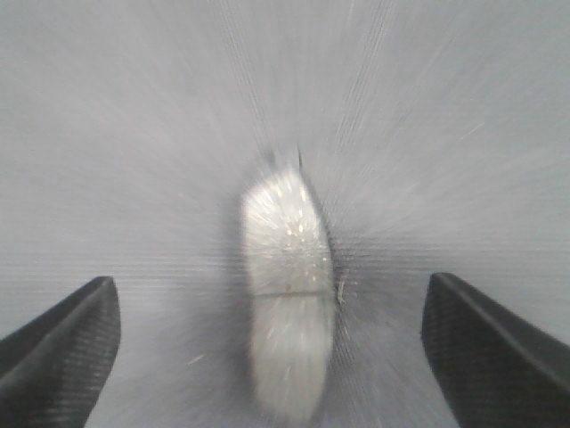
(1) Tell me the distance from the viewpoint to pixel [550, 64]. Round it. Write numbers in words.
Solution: Twenty centimetres
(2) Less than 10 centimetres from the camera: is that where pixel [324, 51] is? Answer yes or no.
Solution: No
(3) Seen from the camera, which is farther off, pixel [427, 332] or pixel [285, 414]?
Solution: Pixel [285, 414]
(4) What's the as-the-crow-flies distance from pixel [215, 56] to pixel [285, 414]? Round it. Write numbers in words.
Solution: Seventeen centimetres
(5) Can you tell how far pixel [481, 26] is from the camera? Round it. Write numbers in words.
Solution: Twenty-one centimetres
